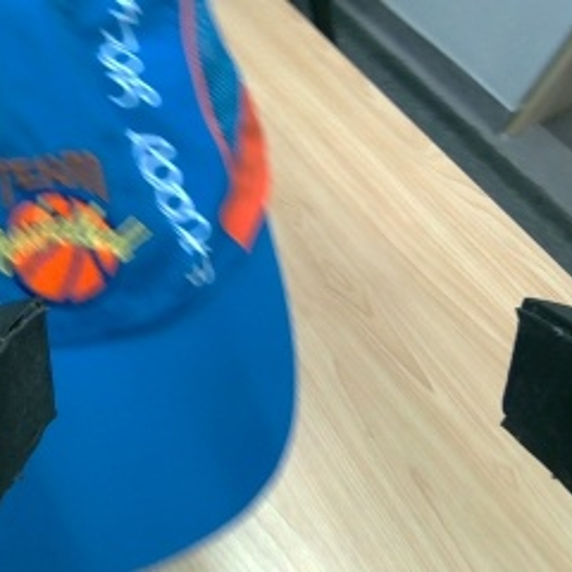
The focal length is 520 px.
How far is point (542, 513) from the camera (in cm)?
34.9
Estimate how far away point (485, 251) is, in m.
0.461
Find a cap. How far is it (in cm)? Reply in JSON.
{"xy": [13, 151], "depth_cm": 15.0}
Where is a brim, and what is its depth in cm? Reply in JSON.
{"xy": [153, 461], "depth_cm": 15.9}
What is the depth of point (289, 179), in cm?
47.7
